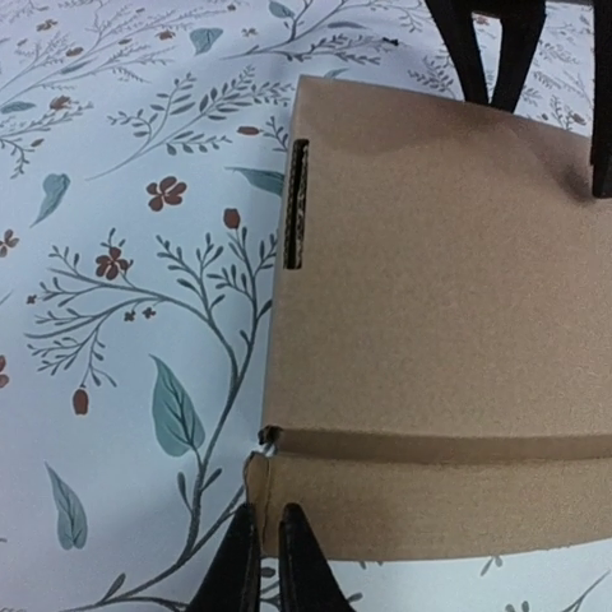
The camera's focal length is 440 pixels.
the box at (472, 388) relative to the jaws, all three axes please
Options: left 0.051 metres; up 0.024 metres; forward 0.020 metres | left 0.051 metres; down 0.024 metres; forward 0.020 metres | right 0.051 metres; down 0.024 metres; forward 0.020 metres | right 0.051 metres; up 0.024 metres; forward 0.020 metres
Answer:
right 0.051 metres; up 0.024 metres; forward 0.020 metres
